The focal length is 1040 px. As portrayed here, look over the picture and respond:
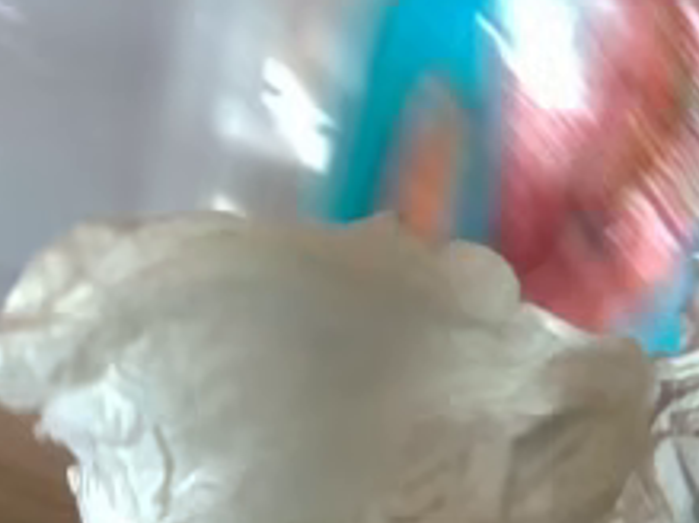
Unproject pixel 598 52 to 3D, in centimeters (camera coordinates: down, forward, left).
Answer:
(-5.5, 28.0, -6.7)

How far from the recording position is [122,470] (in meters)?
0.113

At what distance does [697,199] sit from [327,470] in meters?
0.187

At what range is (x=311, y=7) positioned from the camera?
297mm

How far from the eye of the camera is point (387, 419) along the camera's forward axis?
0.106 metres

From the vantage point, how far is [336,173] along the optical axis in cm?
29.3

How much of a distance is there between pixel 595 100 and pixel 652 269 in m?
0.049

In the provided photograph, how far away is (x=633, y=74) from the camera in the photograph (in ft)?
0.908

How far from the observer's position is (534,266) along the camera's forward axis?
0.911 ft

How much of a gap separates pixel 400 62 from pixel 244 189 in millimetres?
57

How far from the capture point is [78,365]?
11.5 cm

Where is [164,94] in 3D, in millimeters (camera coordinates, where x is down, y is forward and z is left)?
(-47, 306, 52)

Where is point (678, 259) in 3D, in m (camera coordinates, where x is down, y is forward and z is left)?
(0.000, 0.271, -0.087)

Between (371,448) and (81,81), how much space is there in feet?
0.754

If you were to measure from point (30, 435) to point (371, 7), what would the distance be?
0.161 m

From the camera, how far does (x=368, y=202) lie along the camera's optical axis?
29.0cm

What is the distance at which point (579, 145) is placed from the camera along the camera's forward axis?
0.282 meters
